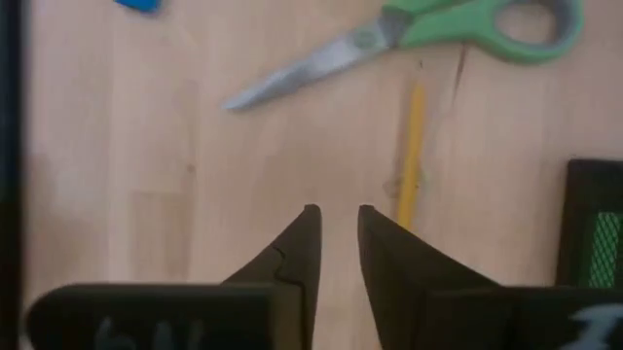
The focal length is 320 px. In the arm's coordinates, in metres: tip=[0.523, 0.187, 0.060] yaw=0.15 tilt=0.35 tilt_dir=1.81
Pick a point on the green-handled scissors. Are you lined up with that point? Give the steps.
Green-handled scissors: at (439, 28)
Where the gripper would land: (335, 207)
Gap right in the picture ≈ 0.050 m
Gap up in the picture ≈ 0.091 m
Picture right, in the arm's axes = (cos(yaw), sin(yaw)) = (cos(0.15), sin(0.15)) = (0.989, 0.149)
Picture up, in the arm's axes = (-sin(yaw), cos(yaw)) = (-0.149, 0.989)
Move = gap right × picture right + gap up × picture up = 0.050 × (0.989, 0.149) + 0.091 × (-0.149, 0.989) = (0.036, 0.097) m
Target = tip + move = (0.523, 0.187) + (0.036, 0.097) = (0.559, 0.284) m
Distance to move = √(0.036² + 0.097²) = 0.103 m
Lined up (within 0.02 m)? 0.103 ≥ 0.02, so no
